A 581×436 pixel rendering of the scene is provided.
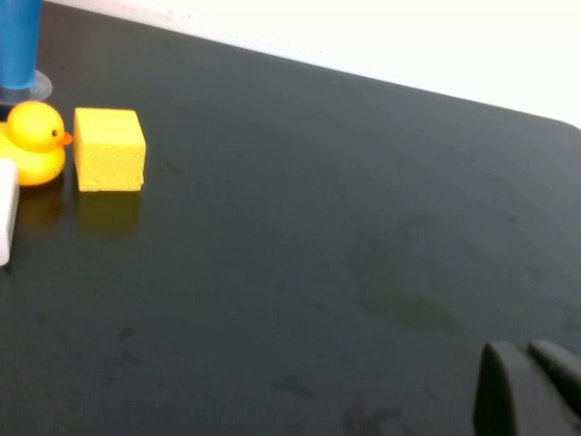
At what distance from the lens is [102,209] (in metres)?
0.434

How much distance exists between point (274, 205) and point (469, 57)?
411 millimetres

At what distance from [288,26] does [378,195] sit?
288 millimetres

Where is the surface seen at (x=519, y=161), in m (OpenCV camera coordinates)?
(0.261, -0.064, 0.673)

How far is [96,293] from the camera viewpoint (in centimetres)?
37.7

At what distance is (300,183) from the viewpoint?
52.5 centimetres

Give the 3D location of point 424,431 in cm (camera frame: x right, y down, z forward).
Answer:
(8.4, 13.5, 37.0)

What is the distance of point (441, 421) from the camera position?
37.9cm

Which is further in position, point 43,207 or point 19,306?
point 43,207

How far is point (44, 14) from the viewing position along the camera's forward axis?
0.619 meters

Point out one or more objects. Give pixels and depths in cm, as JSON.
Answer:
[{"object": "yellow cube", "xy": [109, 149], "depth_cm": 43.4}]

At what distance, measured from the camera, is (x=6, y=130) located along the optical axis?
1.394 ft

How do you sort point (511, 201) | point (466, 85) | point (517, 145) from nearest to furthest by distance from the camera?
point (511, 201) → point (517, 145) → point (466, 85)

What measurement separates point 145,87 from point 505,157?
0.401 m

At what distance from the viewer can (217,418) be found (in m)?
0.337

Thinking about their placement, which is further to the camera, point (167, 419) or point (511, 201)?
point (511, 201)

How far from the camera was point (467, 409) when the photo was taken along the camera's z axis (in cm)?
39.2

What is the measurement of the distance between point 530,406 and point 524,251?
0.491 meters
